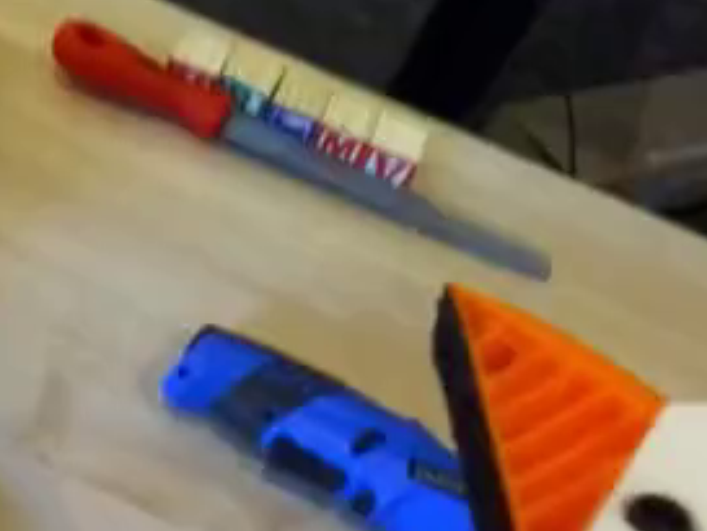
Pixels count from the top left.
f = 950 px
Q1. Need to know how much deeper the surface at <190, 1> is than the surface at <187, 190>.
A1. By about 57.6 in.

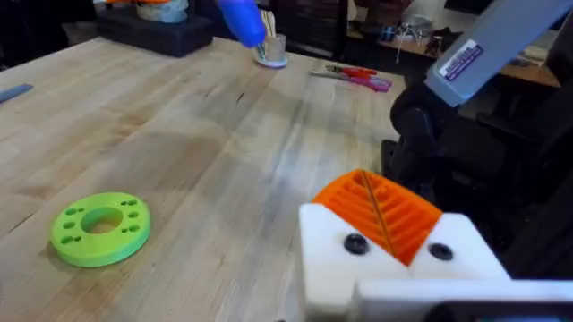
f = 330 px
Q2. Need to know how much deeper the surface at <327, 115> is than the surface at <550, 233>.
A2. By about 9.7 in.

